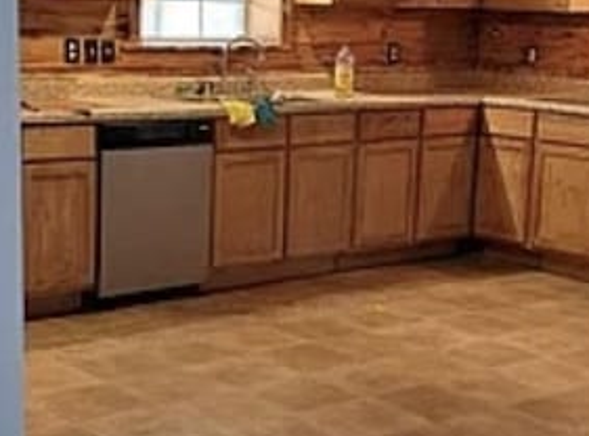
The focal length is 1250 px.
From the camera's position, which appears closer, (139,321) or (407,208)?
(139,321)

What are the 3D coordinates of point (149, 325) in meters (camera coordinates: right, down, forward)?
(-0.63, 0.47, 5.42)

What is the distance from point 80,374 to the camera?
15.4ft

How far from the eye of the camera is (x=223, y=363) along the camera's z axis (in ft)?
16.0

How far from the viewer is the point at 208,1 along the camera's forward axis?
662 cm

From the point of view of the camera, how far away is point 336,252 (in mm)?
6539

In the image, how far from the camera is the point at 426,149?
6778 millimetres

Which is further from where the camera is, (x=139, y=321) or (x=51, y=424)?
(x=139, y=321)

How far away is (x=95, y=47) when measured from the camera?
6.07 meters

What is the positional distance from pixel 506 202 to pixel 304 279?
126cm

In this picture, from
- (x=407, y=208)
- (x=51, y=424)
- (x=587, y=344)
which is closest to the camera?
(x=51, y=424)

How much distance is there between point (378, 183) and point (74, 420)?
2841 millimetres

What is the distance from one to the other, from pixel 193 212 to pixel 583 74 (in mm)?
2641

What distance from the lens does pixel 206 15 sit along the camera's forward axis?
21.7 feet

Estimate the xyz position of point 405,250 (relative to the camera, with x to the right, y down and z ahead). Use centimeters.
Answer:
(62, 18, 694)

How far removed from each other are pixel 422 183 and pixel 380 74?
845mm

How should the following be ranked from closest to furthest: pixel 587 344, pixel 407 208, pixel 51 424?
pixel 51 424 → pixel 587 344 → pixel 407 208

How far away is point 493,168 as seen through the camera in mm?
6931

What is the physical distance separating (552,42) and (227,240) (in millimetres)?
2522

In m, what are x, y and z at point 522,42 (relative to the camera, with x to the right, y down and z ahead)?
(1.38, -1.06, 7.51)

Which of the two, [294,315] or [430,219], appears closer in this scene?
[294,315]

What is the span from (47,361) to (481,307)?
7.11 ft

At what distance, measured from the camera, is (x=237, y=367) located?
483 cm
